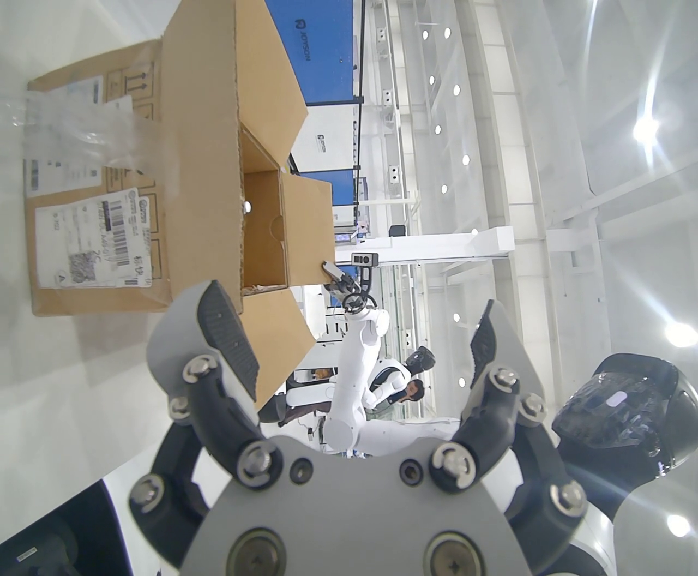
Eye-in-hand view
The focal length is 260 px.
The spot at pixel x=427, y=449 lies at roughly 0.06 meters from the camera.
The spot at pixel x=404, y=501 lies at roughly 0.05 meters from the camera.
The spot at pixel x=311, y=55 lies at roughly 2.23 meters from the camera.
